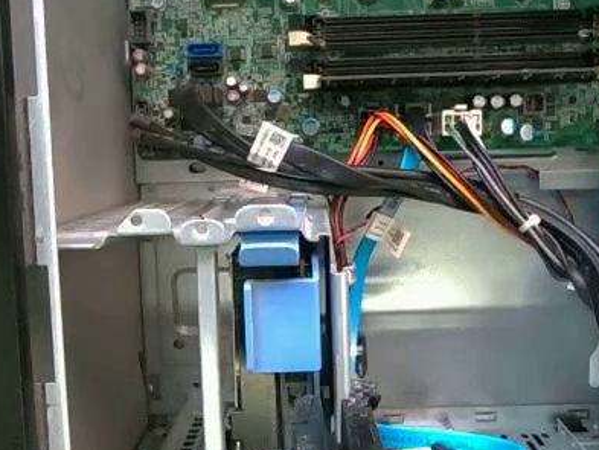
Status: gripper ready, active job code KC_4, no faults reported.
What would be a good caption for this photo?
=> The inside of an open desktop computer case, with cables running below the circuit board.
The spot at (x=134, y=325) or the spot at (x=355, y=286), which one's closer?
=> The spot at (x=355, y=286), I think.
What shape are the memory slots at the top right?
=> They are long, thin, straight bars.
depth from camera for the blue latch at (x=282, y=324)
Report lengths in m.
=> It's 0.172m away.
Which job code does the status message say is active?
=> KC_4
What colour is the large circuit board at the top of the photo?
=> Green
